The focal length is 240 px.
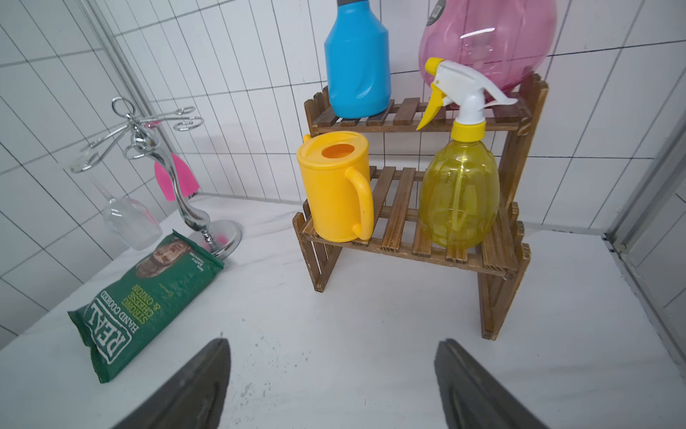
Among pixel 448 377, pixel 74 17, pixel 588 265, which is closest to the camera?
pixel 448 377

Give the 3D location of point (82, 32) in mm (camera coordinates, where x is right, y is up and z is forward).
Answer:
(-654, 444, 623)

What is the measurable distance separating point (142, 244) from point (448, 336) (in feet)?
1.918

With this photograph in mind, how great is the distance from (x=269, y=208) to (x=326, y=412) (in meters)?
0.522

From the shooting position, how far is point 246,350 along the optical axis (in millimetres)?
407

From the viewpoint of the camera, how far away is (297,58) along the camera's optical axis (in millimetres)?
525

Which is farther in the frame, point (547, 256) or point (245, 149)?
point (245, 149)

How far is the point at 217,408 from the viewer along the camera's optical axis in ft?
0.274

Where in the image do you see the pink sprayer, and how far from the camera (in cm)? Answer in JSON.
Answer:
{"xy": [490, 37], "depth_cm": 27.7}

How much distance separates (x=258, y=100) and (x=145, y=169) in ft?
1.570

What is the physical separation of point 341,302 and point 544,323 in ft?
1.030

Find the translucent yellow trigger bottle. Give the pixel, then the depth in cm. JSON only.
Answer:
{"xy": [460, 193], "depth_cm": 26.8}

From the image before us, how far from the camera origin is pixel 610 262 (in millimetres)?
415

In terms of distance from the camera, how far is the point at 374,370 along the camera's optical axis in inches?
13.83

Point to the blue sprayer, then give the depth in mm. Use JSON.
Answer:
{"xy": [356, 64], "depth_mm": 322}

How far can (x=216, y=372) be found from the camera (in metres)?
0.082

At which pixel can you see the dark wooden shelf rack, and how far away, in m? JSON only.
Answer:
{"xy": [400, 208], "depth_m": 0.388}

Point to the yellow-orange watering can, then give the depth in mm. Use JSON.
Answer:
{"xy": [334, 186], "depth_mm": 297}

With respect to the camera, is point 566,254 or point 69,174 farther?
point 69,174

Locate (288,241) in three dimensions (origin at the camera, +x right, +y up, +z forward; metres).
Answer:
(-0.113, -0.062, 0.601)

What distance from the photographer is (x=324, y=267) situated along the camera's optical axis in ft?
1.558

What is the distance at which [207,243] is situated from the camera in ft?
2.019
